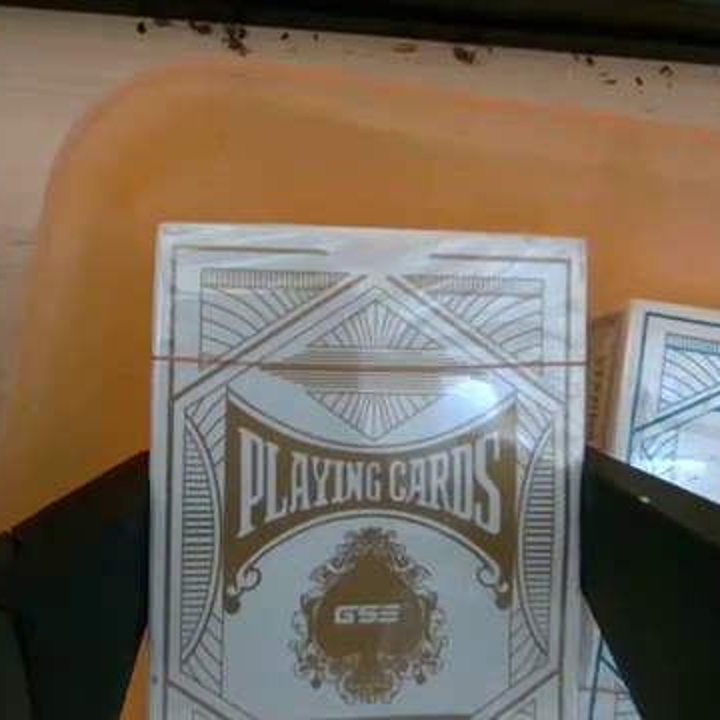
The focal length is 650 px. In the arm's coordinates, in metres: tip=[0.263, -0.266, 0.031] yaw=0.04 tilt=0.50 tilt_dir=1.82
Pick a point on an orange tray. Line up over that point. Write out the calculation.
Orange tray: pixel (117, 221)
Going straight down, the gripper lands at: (358, 474)
Error right in the picture ≈ -0.053 m
Error up in the picture ≈ 0.054 m
Picture right, in the arm's axes = (cos(yaw), sin(yaw)) = (cos(0.04), sin(0.04)) = (0.999, 0.040)
Picture up, in the arm's axes = (-sin(yaw), cos(yaw)) = (-0.040, 0.999)
Move = error right × picture right + error up × picture up = -0.053 × (0.999, 0.040) + 0.054 × (-0.040, 0.999) = (-0.055, 0.052) m
Target = tip + move = (0.263, -0.266) + (-0.055, 0.052) = (0.208, -0.214) m
Distance to move = √((-0.055)² + 0.052²) = 0.076 m
Lined up before moving (within 0.02 m)? 0.076 ≥ 0.02, so no
